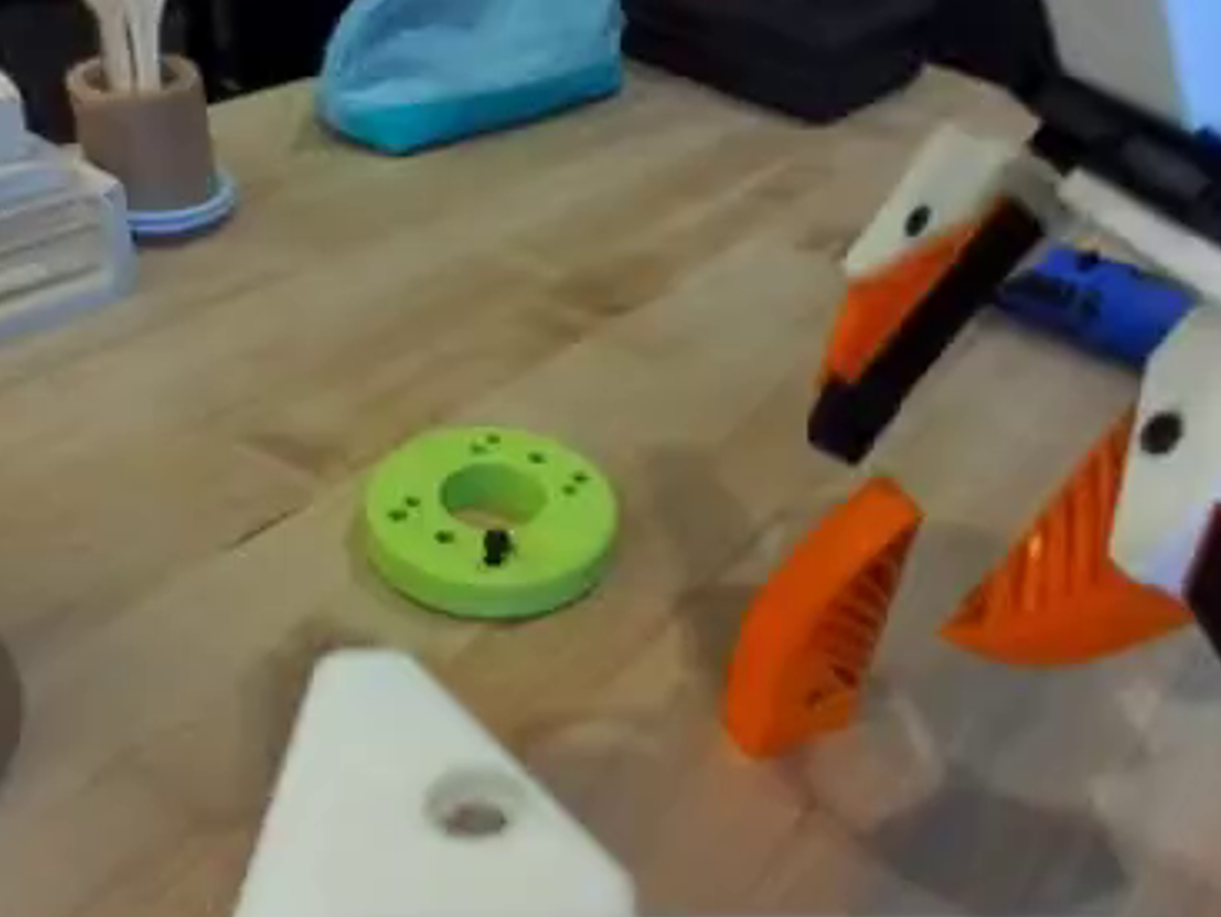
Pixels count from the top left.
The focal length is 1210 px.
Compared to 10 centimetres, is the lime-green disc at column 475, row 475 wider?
Nope.
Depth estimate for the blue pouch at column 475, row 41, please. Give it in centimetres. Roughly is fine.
71 centimetres.
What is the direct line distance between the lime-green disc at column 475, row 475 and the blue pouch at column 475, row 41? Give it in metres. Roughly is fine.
0.37 metres.
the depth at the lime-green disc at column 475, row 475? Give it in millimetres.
441 millimetres.
